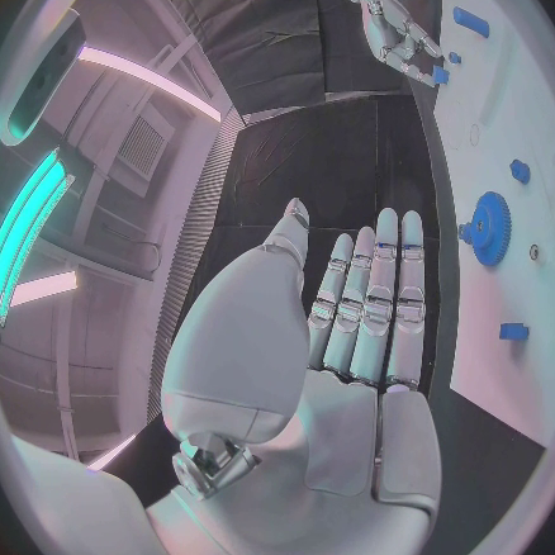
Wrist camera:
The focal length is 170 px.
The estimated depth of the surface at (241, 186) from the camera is 1110 mm.
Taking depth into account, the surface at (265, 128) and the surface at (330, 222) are 888 mm apart.
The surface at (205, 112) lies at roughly 1403 mm from the camera.
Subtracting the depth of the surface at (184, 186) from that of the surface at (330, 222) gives -813 mm.
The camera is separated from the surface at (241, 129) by 1296 mm.
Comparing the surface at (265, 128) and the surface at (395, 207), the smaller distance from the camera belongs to the surface at (395, 207).
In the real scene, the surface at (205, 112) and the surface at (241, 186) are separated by 1068 mm, point to point.
